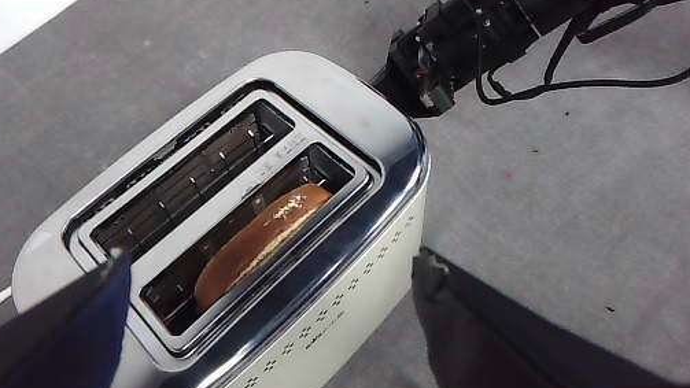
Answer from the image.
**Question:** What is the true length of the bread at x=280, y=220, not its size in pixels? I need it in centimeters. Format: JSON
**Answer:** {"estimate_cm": 9.8}

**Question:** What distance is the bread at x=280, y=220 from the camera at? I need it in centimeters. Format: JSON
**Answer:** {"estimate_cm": 36.2}

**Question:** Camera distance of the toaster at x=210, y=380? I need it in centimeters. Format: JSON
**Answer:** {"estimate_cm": 31.5}

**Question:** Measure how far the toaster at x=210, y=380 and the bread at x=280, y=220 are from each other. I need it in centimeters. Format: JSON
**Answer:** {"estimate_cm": 9.6}

